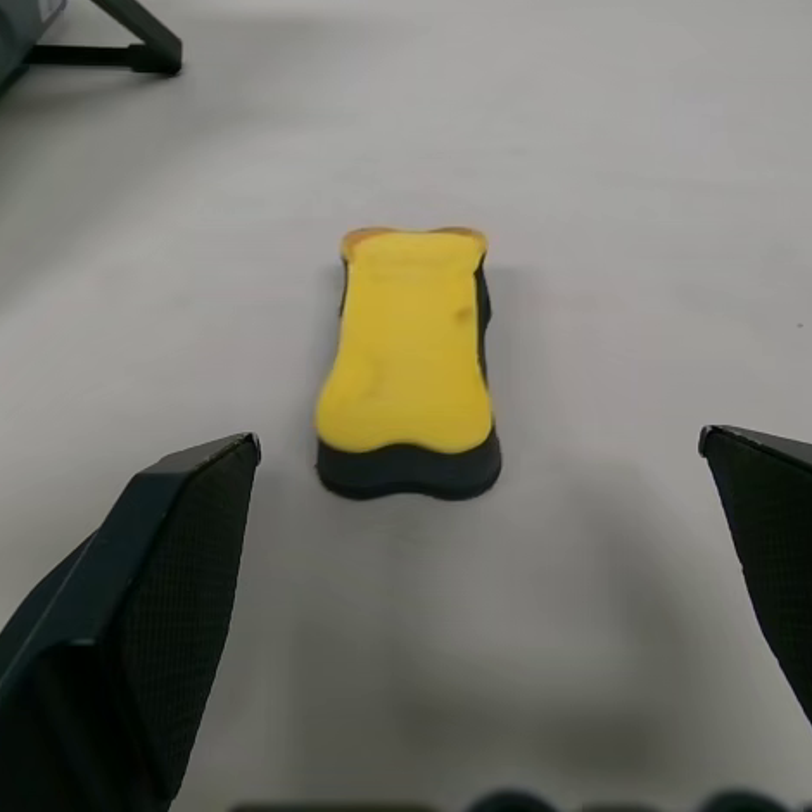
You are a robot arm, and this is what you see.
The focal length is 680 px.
Is the eraser's width under 7 centimeters? (yes/no) Yes.
